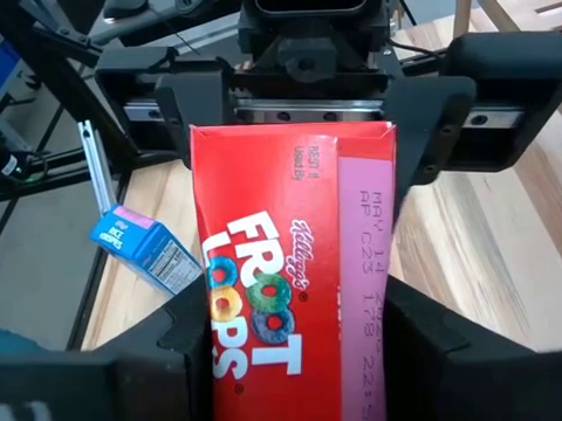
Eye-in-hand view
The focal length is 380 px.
Seen from the camera, pixel column 310, row 335 lies at a depth of 6.9 centimetres.
The picture puts pixel column 237, row 177 at a depth of 7.1 centimetres.
The distance from the camera to pixel column 290, row 399 is 6.9 centimetres.
The distance between the lens and pixel column 94, row 305 is 45.3 centimetres.
Straight-line distance, pixel column 155, row 199 to pixel column 310, row 335: 51.1 centimetres.
Measured from the camera, the farther of pixel column 424, row 255 and pixel column 365, row 174 is pixel column 424, row 255.
Measured in 3D, the distance from pixel column 94, row 305 to pixel column 290, row 399 is 45.7 centimetres.
From where the picture was taken, pixel column 155, row 199 is about 54.2 centimetres away.
